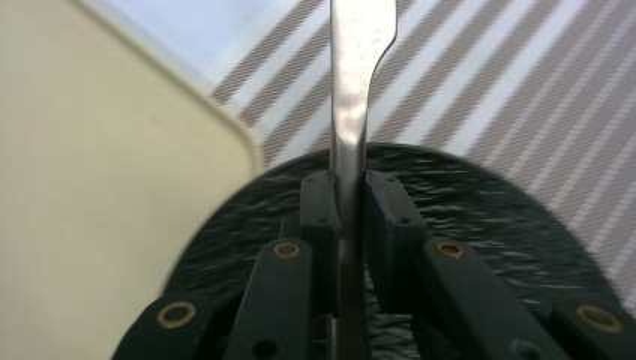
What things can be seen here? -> There is a metal knife, a dark round plate, a striped mat, a flat cream-coloured object and the gripper's black fingers.
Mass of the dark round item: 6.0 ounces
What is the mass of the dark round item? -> The dark round item has a mass of 6.0 ounces.
From where this photo was taken, how far away is the striped mat at pixel <516, 90>? Measure in mm. Roughly is fine. Spell it out. -> One hundred eighty millimetres
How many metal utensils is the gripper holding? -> The gripper is holding one metal utensil.
Where along the depth axis is the table knife at pixel <357, 90>, counting from the camera? Measure in mm. Roughly is fine. Spell it out. -> Ninety-five millimetres
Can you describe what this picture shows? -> A dark gripper holds a shiny metal utensil over a round black surface, with striped fabric and a cream-coloured object behind it.
Now find how far the striped mat at pixel <516, 90> is from the table knife at pixel <357, 90>. Measure in mm. Roughly is fine. Spell it out. -> One hundred thirty-three millimetres
